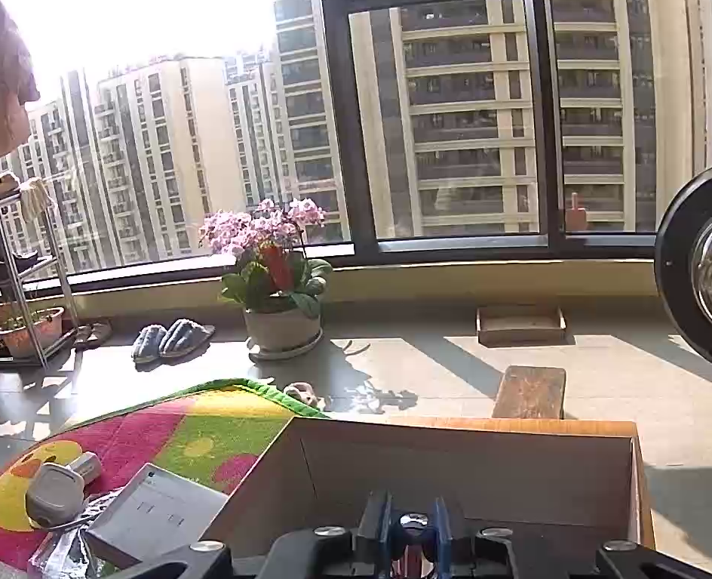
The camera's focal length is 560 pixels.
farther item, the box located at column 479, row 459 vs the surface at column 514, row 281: The surface at column 514, row 281.
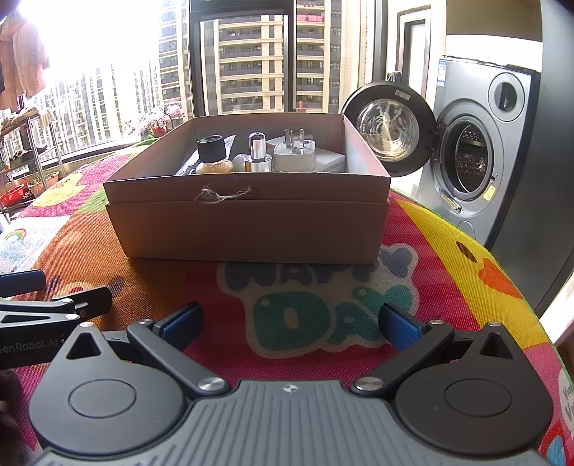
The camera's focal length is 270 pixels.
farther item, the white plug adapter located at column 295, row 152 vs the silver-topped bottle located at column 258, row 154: The white plug adapter.
